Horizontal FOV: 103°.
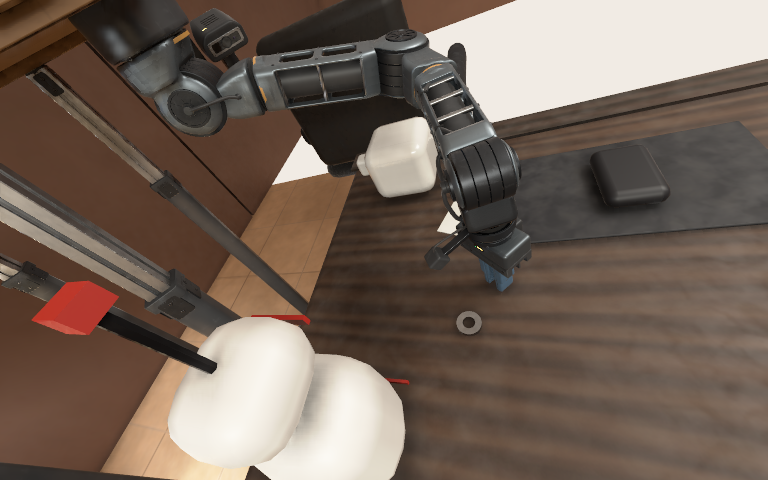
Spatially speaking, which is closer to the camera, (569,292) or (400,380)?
(400,380)

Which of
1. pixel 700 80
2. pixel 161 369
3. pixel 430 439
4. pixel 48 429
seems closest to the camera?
pixel 430 439

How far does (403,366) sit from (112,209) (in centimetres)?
191.2

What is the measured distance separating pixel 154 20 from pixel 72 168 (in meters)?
1.575

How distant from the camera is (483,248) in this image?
1.398ft

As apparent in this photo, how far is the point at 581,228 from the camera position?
52.9 centimetres

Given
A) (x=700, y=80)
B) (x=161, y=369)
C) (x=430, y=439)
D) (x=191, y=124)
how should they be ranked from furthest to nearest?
(x=161, y=369) > (x=700, y=80) > (x=191, y=124) > (x=430, y=439)

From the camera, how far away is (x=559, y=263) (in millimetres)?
511

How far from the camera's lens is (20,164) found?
52.89 inches

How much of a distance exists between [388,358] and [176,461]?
150.4 cm

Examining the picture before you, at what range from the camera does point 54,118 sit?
4.791 feet

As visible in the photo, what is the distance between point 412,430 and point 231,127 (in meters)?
2.612

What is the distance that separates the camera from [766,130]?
528mm

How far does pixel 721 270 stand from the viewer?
42.1 centimetres

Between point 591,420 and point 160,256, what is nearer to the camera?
point 591,420

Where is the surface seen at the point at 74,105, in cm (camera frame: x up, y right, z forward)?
(29.9, -68.8, 67.9)

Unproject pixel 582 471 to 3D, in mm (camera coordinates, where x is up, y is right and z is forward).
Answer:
(-262, 225, 346)

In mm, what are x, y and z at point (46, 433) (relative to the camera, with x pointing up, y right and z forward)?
(-847, -1477, 1337)

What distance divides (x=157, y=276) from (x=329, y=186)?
6.548 ft

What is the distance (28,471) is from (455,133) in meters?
0.878

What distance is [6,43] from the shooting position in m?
0.286

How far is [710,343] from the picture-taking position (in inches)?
14.80
